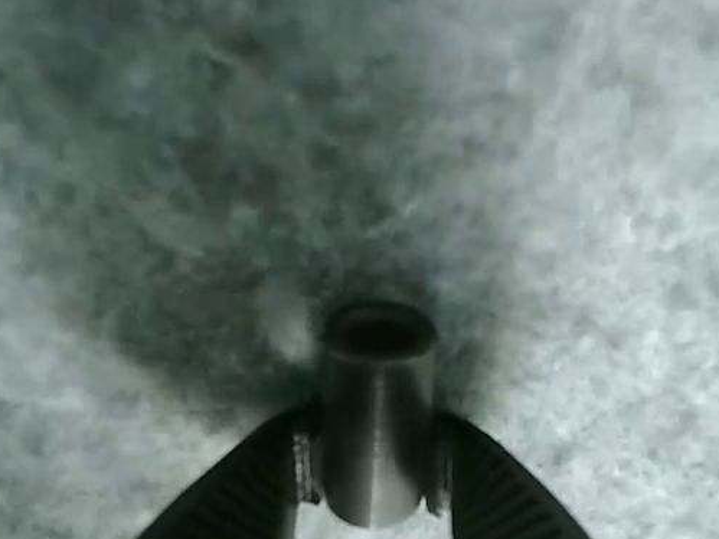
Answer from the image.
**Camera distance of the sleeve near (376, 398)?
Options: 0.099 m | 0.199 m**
0.099 m

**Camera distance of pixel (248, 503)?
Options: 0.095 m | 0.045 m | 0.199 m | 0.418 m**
0.095 m

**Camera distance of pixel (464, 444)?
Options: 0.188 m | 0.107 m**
0.107 m

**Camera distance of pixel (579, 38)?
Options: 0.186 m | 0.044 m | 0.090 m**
0.090 m

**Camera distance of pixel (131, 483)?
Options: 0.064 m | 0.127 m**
0.127 m

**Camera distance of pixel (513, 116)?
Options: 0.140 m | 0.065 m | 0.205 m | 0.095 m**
0.095 m

